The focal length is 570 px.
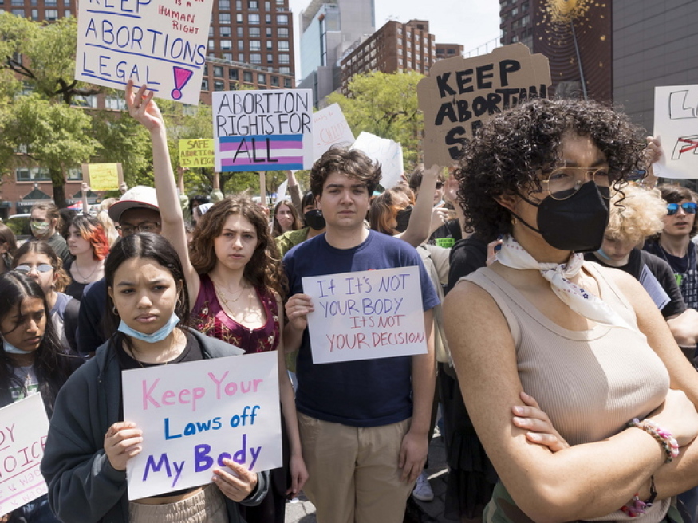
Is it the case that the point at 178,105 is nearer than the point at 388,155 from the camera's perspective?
No

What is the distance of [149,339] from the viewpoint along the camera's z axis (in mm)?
2032

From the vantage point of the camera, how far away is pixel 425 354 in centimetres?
273

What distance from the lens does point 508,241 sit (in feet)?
5.41

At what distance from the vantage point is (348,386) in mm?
2686

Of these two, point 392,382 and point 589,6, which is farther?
point 589,6

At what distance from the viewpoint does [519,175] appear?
5.06ft

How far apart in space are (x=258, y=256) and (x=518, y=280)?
5.09ft

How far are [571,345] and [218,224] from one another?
1821 mm

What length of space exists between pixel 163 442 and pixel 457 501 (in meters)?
2.14

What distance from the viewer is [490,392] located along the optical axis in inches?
55.5

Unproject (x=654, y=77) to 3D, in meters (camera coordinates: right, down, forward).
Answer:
(26.37, -15.87, 48.81)

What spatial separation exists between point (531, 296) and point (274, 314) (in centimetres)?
143

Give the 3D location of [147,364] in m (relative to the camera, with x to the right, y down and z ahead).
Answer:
(-0.73, 0.37, 2.05)

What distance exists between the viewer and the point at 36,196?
50.8 meters

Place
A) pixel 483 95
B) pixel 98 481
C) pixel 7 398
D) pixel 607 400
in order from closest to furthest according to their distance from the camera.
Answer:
pixel 607 400
pixel 98 481
pixel 7 398
pixel 483 95

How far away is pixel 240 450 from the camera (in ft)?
6.66

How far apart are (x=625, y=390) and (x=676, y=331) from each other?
34.7 inches

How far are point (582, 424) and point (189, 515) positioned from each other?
4.40 feet

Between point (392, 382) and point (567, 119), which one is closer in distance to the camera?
point (567, 119)

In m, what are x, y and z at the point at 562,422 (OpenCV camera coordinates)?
(0.54, 0.41, 1.44)

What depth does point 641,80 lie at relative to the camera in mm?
50031

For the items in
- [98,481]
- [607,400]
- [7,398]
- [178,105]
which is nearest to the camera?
[607,400]
